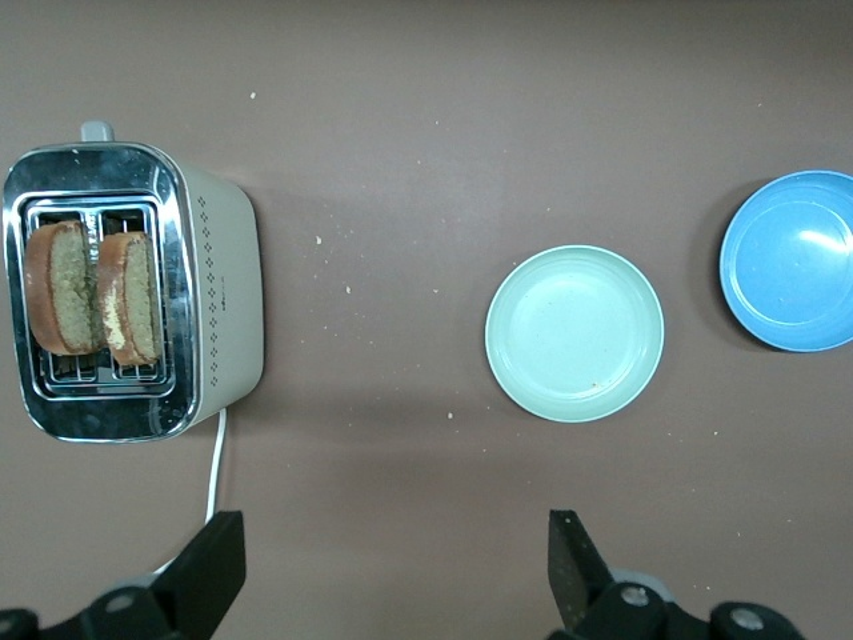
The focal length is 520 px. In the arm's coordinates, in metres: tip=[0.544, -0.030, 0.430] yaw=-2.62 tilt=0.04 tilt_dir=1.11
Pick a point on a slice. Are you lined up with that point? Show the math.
Slice: pixel (125, 263)
Where the gripper would land: (435, 337)
Offset right in the image ≈ -0.220 m
Offset up in the image ≈ 0.088 m
Image right, in the arm's axes = (cos(yaw), sin(yaw)) = (cos(-2.62), sin(-2.62)) = (-0.867, -0.498)
Image up, in the arm's axes = (-sin(yaw), cos(yaw)) = (0.498, -0.867)
Move = offset right × image right + offset up × image up = -0.220 × (-0.867, -0.498) + 0.088 × (0.498, -0.867) = (0.235, 0.033) m
New position = tip + move = (0.544, -0.030) + (0.235, 0.033) = (0.779, 0.003) m
Length of the move = √(0.235² + 0.033²) = 0.237 m
Lined up (within 0.02 m)? 0.237 ≥ 0.02, so no
